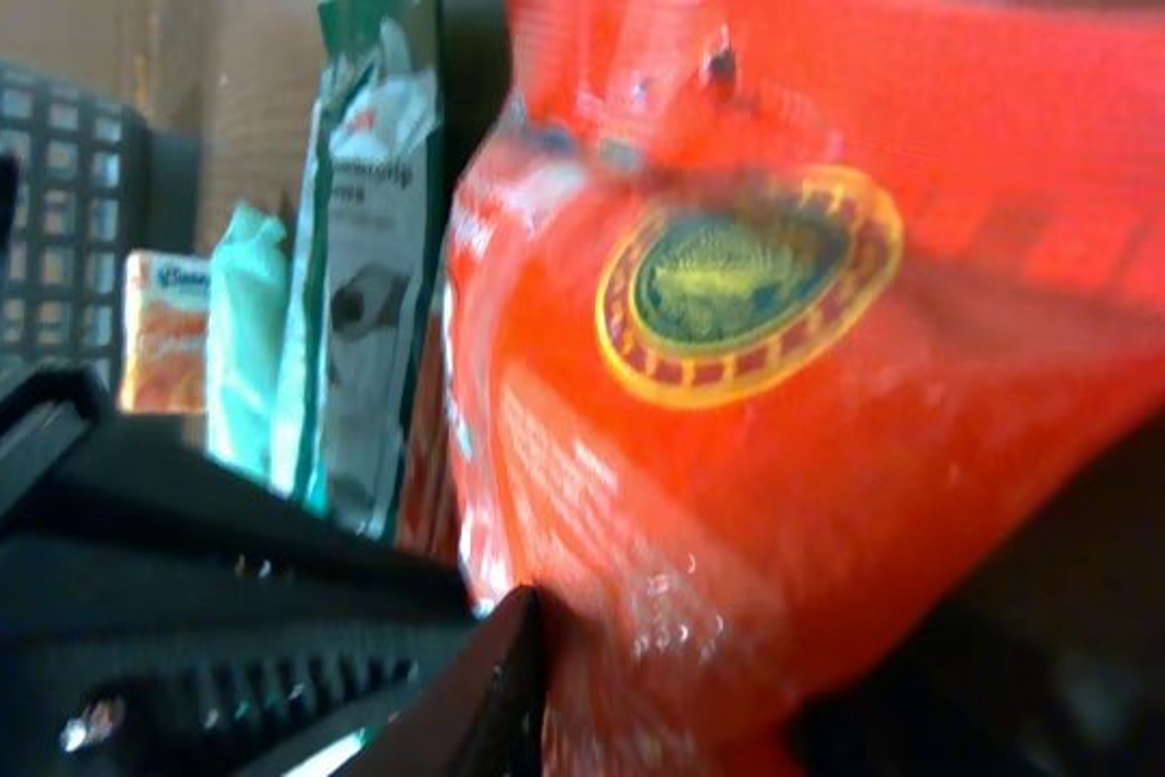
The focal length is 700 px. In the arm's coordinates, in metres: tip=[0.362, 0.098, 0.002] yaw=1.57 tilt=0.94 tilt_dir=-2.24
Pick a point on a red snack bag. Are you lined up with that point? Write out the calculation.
Red snack bag: pixel (848, 270)
Going straight down, the gripper lands at: (656, 642)
Gap right in the picture ≈ 0.027 m
Gap up in the picture ≈ 0.048 m
Picture right, in the arm's axes = (cos(yaw), sin(yaw)) = (cos(1.57), sin(1.57)) = (0.001, 1.000)
Picture up, in the arm's axes = (-sin(yaw), cos(yaw)) = (-1.000, 0.001)
Move = gap right × picture right + gap up × picture up = 0.027 × (0.001, 1.000) + 0.048 × (-1.000, 0.001) = (-0.048, 0.027) m
Target = tip + move = (0.362, 0.098) + (-0.048, 0.027) = (0.314, 0.125) m
Distance to move = √((-0.048)² + 0.027²) = 0.055 m
Lined up (within 0.02 m)? 0.055 ≥ 0.02, so no
